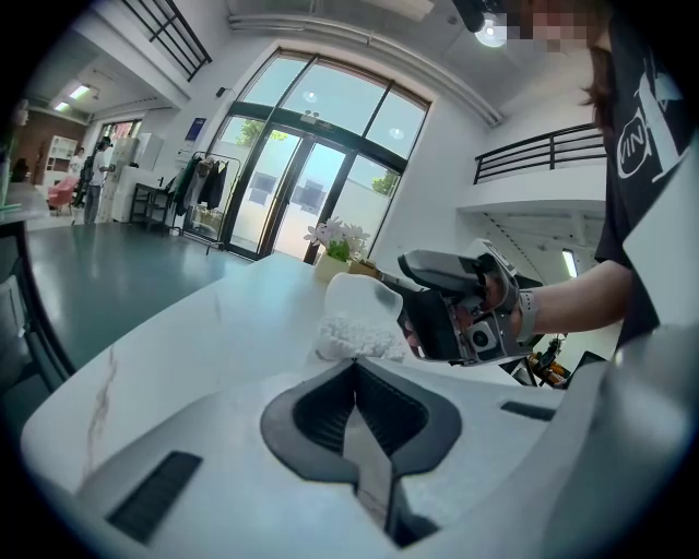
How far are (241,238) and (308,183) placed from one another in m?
1.53

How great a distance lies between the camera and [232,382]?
0.11 metres

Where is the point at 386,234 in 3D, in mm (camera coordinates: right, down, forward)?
(592, -746, 2724)

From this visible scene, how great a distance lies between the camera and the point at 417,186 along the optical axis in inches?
101.87

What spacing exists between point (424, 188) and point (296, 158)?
7.564ft

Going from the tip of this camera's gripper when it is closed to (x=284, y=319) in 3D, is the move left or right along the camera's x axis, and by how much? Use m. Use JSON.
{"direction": "left", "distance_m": 0.109}

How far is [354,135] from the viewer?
2398 mm

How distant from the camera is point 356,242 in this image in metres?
0.47

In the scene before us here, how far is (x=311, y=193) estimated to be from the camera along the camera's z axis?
2612 millimetres

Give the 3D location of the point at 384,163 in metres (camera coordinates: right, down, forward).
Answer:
(0.610, -2.082, 2.610)

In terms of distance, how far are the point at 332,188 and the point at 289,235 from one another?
3.595 ft

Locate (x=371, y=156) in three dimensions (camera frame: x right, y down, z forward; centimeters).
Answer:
(36.7, -217.0, 255.0)

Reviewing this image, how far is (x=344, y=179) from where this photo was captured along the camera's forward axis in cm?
261.3

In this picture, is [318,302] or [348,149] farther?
[348,149]

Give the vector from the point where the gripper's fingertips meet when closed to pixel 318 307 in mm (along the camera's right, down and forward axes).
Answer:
(-74, 6, 214)

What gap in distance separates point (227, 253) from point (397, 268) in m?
3.03

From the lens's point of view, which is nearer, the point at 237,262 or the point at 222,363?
the point at 222,363

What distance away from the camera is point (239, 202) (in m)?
2.43

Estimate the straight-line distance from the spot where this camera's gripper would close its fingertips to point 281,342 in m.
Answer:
0.12

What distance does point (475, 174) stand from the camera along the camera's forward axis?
8.508 ft

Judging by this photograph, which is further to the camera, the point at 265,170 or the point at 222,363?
the point at 265,170

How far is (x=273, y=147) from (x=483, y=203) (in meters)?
3.73

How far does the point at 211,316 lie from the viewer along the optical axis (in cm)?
16.4

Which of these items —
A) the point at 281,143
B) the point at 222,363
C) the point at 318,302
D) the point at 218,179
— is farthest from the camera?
the point at 281,143

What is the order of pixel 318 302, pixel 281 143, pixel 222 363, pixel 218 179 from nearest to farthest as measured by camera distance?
pixel 222 363 → pixel 318 302 → pixel 218 179 → pixel 281 143

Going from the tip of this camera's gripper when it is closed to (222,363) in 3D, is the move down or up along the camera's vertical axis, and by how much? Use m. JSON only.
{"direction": "down", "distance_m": 0.025}

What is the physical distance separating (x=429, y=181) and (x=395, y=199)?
75.0 centimetres
